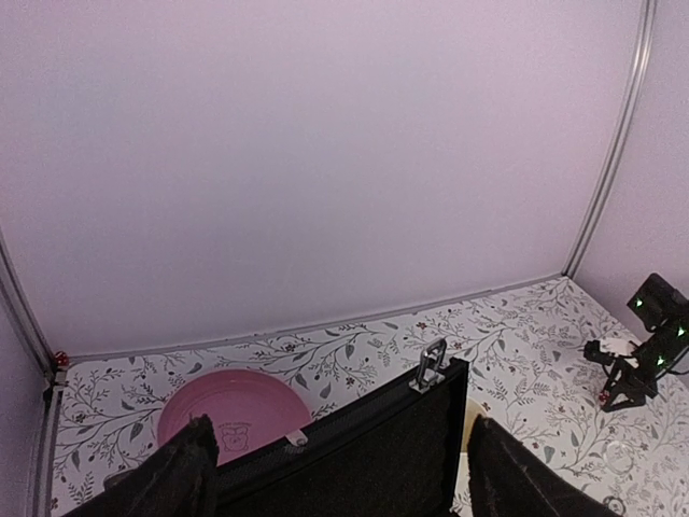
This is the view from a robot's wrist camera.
lens-to-point at (603, 196) distance: 747 mm
the point at (646, 304) camera range: 413 mm
the point at (263, 140) depth (from camera): 441 mm
the point at (137, 205) depth from viewpoint: 420 mm
